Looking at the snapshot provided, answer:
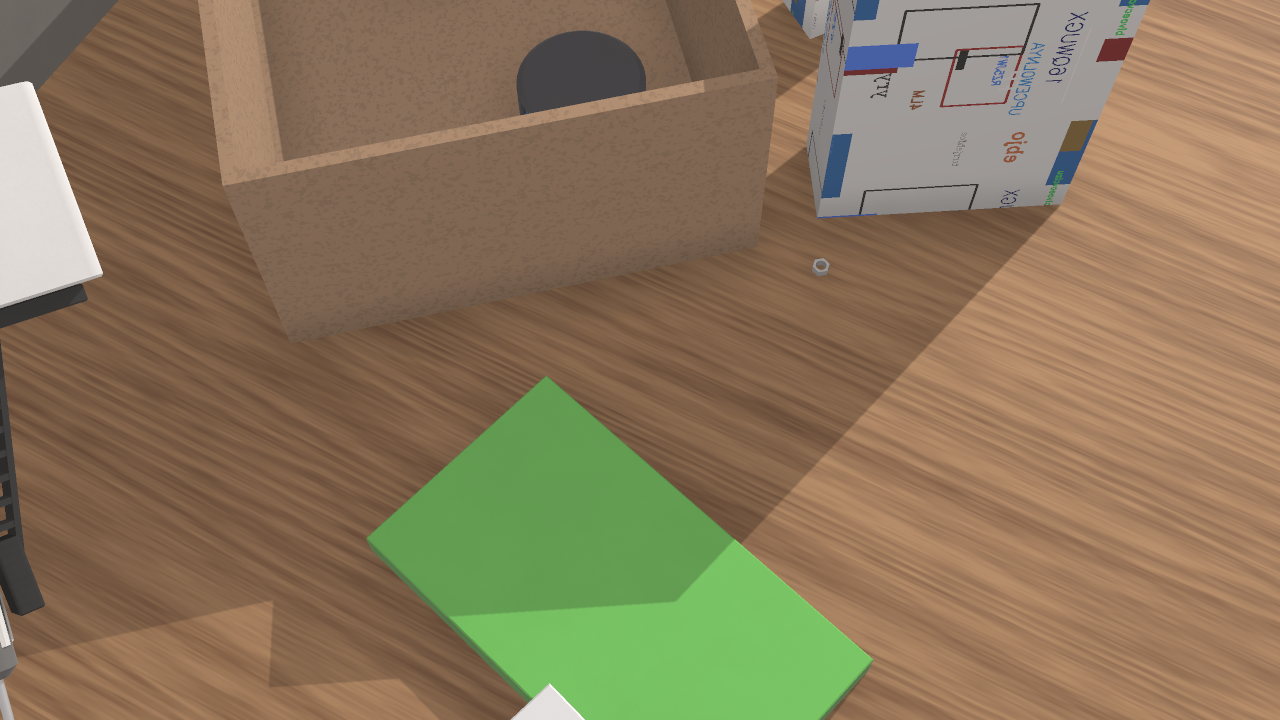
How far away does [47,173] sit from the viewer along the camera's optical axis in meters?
0.47

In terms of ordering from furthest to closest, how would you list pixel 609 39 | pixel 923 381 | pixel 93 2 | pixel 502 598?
1. pixel 93 2
2. pixel 609 39
3. pixel 923 381
4. pixel 502 598

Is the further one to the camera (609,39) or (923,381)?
(609,39)

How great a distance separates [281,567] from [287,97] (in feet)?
1.10

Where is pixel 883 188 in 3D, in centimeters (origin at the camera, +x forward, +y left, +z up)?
(94.3, -15.3, 10.8)

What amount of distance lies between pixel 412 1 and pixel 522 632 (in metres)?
0.47

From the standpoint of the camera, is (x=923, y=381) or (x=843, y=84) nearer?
(x=843, y=84)

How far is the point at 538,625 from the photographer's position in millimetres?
820

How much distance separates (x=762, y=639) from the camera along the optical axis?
2.677ft

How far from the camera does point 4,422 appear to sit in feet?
1.55

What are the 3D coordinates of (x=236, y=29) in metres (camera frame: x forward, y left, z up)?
(0.924, 0.249, 0.204)

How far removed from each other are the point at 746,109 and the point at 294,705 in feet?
1.35

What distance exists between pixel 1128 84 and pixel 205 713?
0.71 m

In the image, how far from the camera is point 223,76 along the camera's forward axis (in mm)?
811

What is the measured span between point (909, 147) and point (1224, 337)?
23.1 centimetres

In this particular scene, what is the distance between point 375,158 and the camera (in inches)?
31.01

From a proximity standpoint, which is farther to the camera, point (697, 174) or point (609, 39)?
point (609, 39)

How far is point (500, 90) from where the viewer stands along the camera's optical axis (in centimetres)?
101.6

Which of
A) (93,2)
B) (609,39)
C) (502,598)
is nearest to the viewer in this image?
(502,598)

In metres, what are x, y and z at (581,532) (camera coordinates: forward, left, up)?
(0.845, 0.033, -0.097)

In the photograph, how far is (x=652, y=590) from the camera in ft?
2.72

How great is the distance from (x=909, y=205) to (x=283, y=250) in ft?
1.29

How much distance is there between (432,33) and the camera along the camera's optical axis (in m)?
1.04
